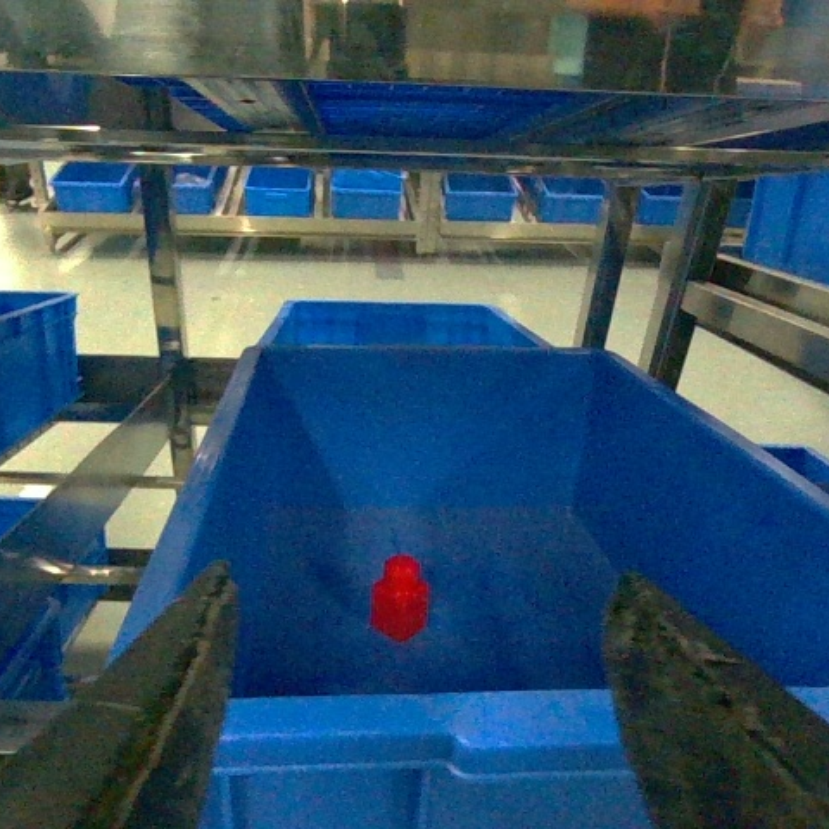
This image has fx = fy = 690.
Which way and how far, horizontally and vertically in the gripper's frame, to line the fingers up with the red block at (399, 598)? Move the gripper 0.02 meters to the right and 0.29 meters down.
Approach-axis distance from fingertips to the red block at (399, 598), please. The red block at (399, 598): 0.29 meters.
